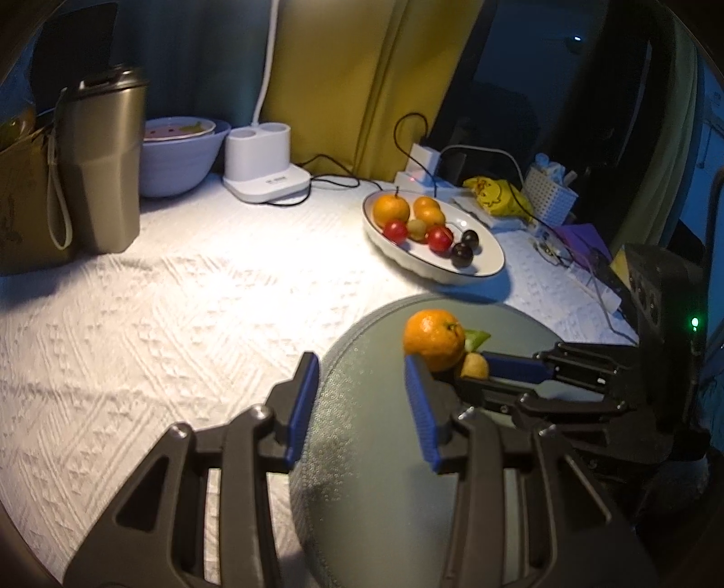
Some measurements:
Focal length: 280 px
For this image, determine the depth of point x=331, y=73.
~281 mm
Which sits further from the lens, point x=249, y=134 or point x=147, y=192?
point x=249, y=134
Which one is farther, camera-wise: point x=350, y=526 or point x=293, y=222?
point x=293, y=222
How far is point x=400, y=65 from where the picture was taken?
~295 mm
